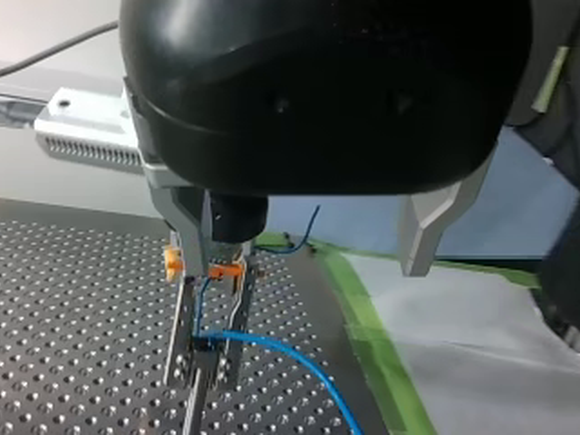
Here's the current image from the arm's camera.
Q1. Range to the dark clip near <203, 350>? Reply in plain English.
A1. The image puts the dark clip near <203, 350> at a depth of 235 mm.

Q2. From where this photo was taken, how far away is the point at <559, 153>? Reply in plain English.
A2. The point at <559, 153> sits 1063 mm from the camera.

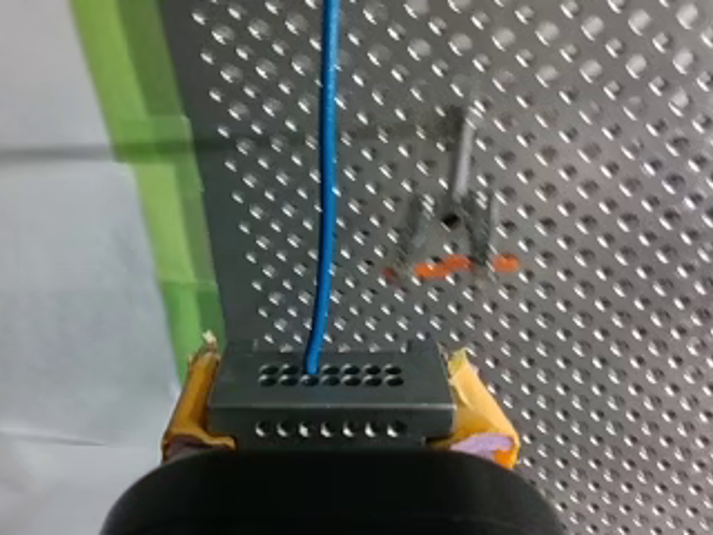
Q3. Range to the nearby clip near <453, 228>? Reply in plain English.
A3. The image puts the nearby clip near <453, 228> at a depth of 379 mm.

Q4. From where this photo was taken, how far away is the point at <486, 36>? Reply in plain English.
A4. The point at <486, 36> sits 330 mm from the camera.

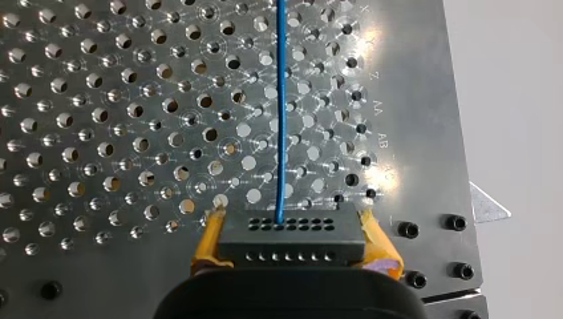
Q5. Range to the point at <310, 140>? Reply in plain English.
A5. The image puts the point at <310, 140> at a depth of 241 mm.

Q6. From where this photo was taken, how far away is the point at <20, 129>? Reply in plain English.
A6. The point at <20, 129> sits 229 mm from the camera.

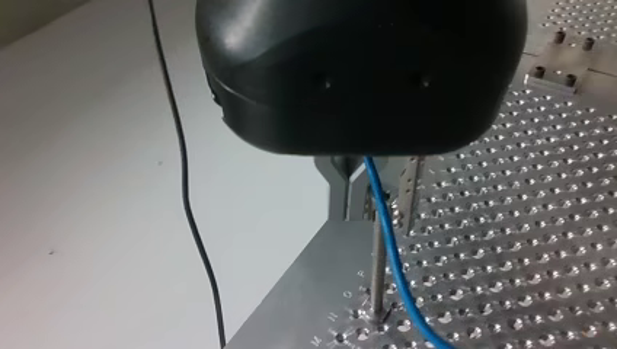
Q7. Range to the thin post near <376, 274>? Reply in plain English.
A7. The image puts the thin post near <376, 274> at a depth of 265 mm.

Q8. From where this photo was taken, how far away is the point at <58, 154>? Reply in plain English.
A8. The point at <58, 154> sits 1495 mm from the camera.

